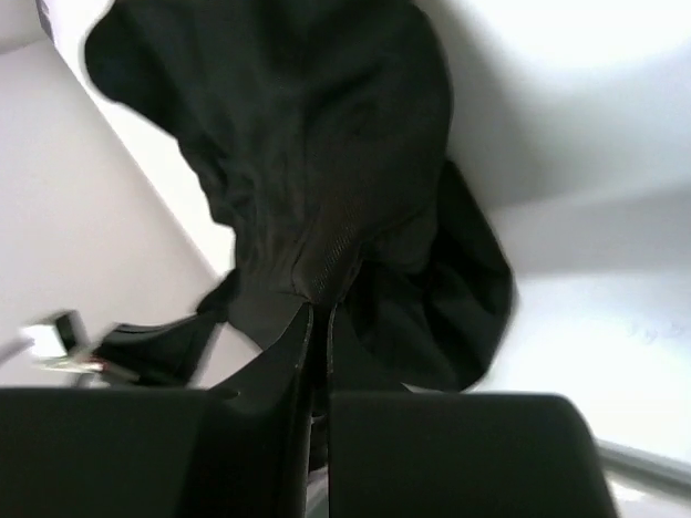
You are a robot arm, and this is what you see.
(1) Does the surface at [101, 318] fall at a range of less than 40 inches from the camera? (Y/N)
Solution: Y.
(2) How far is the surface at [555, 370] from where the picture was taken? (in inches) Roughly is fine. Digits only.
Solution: 11
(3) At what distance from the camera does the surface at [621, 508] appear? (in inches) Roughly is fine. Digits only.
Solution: 12
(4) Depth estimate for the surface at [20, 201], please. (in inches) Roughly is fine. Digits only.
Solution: 29
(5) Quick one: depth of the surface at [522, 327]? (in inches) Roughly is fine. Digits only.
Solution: 11
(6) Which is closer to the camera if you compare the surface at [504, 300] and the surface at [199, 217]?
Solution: surface at [504, 300]
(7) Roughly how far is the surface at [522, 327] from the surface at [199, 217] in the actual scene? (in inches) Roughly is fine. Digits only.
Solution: 20
